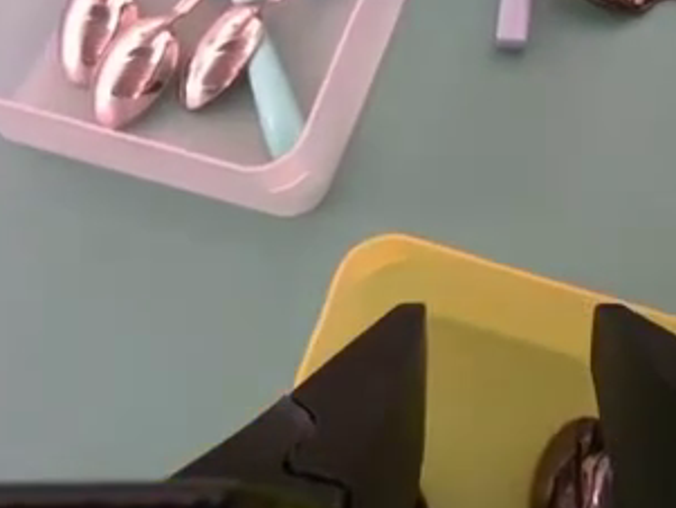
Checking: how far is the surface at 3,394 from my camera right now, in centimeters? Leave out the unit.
33.0
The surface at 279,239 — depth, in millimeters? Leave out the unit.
330
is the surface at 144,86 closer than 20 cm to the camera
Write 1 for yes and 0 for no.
0
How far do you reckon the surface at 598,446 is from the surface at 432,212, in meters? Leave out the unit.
0.121
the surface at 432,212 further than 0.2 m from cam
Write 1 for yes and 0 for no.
1
